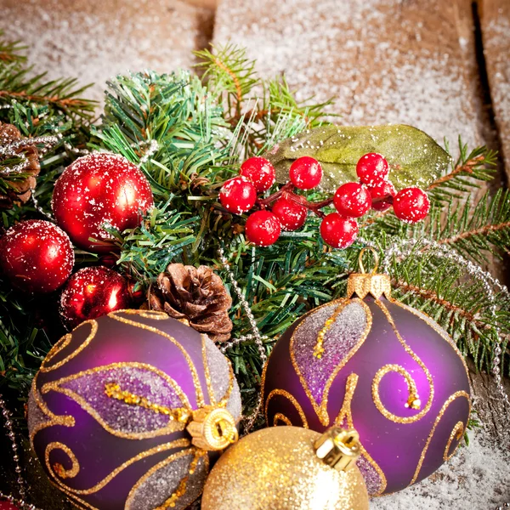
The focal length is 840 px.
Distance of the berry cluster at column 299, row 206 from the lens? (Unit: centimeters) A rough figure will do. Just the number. 35
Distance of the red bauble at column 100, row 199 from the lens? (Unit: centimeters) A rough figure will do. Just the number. 34
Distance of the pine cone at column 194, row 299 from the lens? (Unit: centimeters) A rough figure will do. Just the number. 33
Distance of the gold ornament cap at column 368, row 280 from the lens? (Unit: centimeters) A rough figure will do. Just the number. 33
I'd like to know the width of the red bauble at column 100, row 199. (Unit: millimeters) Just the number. 40
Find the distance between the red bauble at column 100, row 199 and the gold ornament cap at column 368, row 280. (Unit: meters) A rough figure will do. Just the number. 0.11
